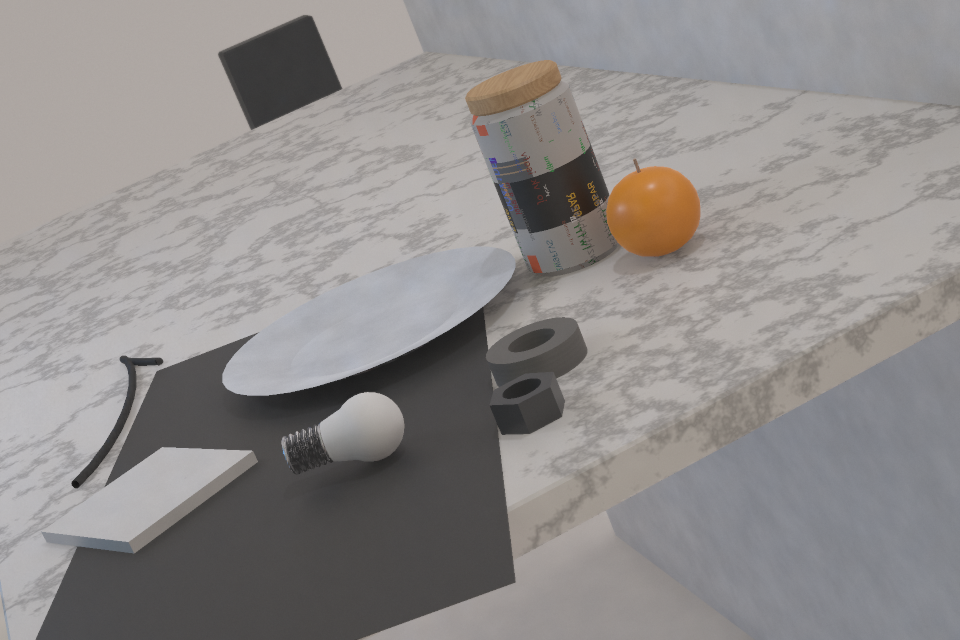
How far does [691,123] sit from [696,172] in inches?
6.33

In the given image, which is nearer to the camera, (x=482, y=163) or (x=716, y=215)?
(x=716, y=215)

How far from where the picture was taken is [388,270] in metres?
1.324

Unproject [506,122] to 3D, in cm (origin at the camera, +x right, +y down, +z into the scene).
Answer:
(1.9, -14.1, 115.2)

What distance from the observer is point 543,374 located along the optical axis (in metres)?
0.967

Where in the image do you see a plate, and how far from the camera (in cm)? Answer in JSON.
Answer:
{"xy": [368, 321], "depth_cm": 125.6}

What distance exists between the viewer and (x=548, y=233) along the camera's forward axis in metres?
1.180

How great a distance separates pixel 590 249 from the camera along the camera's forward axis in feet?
3.883

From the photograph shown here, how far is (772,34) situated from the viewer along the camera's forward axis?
1427 millimetres

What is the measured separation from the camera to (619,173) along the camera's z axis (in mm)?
1397

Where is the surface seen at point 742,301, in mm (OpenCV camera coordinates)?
(164, -12, 1012)

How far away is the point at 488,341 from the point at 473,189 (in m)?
0.439

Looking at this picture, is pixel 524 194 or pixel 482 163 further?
pixel 482 163

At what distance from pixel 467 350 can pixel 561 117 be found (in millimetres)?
184

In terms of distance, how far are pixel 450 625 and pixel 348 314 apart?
144.8cm

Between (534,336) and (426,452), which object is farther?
(534,336)

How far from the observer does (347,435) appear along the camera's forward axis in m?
0.974

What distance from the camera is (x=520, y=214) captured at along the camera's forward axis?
1.184 m
